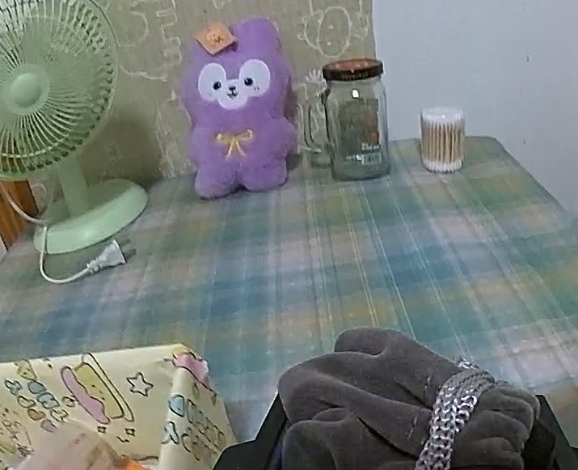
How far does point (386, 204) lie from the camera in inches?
21.66

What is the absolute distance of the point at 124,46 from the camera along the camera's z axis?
0.649 m

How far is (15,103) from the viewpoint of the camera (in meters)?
0.457

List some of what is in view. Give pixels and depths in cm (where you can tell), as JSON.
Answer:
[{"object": "plaid table", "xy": [322, 259], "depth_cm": 47.5}, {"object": "cotton-swab tub", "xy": [444, 139], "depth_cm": 59.0}, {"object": "green desk fan", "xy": [31, 113], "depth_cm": 47.1}, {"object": "glass jar", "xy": [356, 129]}, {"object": "purple plush toy", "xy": [239, 113], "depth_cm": 59.9}]

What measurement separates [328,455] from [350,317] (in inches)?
12.19

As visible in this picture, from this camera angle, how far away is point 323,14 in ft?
2.078

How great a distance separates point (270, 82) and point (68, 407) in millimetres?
461

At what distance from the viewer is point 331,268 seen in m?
0.460

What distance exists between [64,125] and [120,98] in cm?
19.5

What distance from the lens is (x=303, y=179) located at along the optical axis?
0.647 meters

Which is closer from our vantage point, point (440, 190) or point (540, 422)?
point (540, 422)

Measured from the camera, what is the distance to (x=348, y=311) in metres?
0.402

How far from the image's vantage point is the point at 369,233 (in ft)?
1.654

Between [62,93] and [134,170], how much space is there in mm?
258

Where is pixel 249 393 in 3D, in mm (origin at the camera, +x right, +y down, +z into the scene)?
(-31, 111, 343)

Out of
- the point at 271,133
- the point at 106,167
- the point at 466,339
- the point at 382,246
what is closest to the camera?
the point at 466,339

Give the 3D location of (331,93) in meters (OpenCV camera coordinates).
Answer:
(0.046, -0.169, 0.581)

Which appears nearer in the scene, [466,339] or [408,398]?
[408,398]
